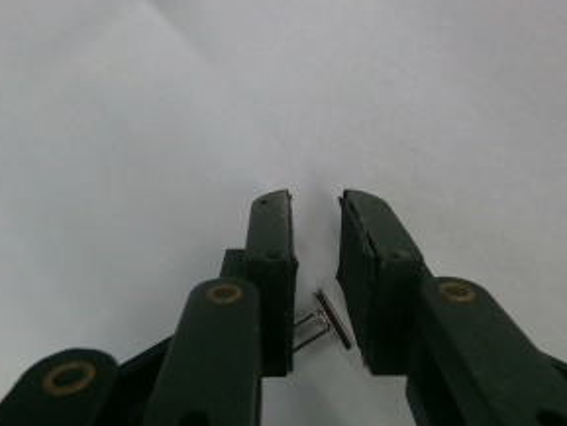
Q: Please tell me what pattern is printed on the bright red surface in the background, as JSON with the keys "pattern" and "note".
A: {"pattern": null, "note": "The background surface is not bright red; it is a plain pale grey or white with no printed pattern."}
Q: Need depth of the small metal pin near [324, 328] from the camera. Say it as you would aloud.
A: Twelve centimetres
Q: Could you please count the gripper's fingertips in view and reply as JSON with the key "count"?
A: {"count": 2}
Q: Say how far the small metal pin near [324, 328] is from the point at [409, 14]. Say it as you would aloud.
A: Nine centimetres
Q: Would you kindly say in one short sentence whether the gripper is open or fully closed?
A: The gripper is open, with a gap between its jaws.
